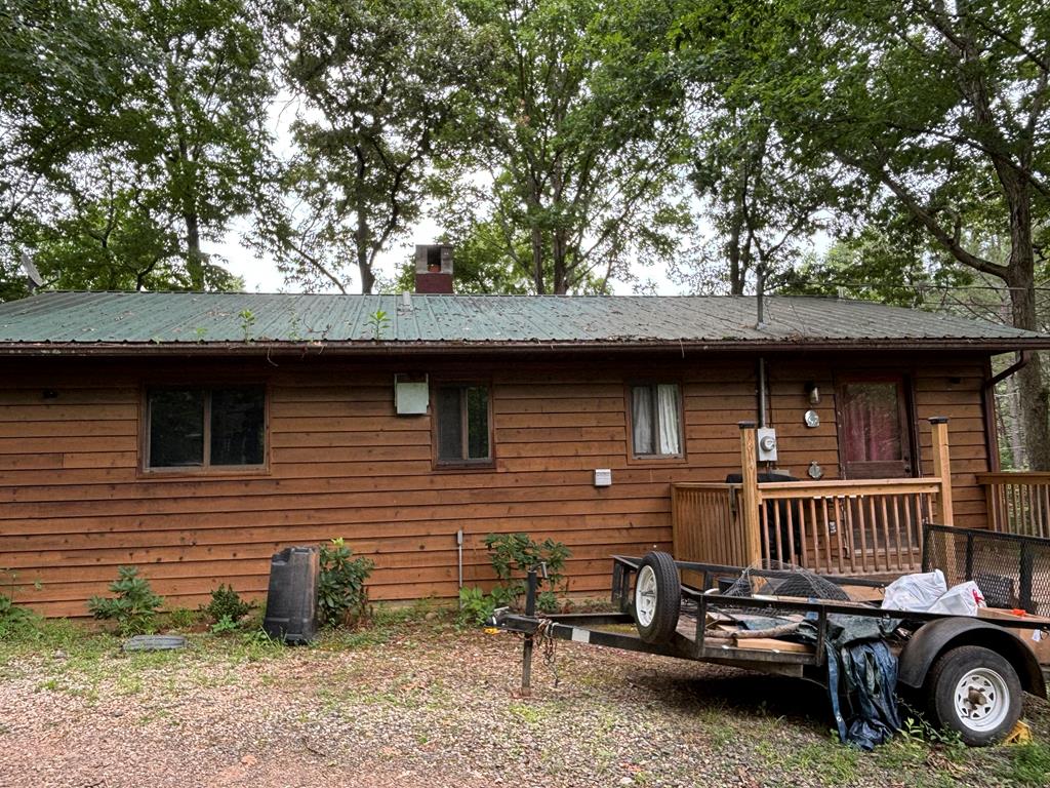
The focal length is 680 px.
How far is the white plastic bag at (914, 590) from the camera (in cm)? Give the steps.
Edge pixels: (883, 598), (947, 587)
Physical size ≈ 39.1 cm
Size in the image = √((947 - 883)² + (598 - 587)²) = 65 px
Distance from the camera = focal length · physical size / size in the image = 680 · 39.1 / 65 = 409.0 cm
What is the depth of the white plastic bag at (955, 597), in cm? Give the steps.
Edge pixels: (931, 611), (982, 592)
Physical size ≈ 31.6 cm
Size in the image = √((982 - 931)² + (611 - 592)²) = 54 px
Distance from the camera = focal length · physical size / size in the image = 680 · 31.6 / 54 = 397.9 cm
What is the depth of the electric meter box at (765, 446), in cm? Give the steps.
Edge pixels: (766, 426), (767, 462)
Physical size ≈ 38.8 cm
Size in the image = √((767 - 766)² + (462 - 426)²) = 36 px
Distance from the camera = focal length · physical size / size in the image = 680 · 38.8 / 36 = 732.9 cm
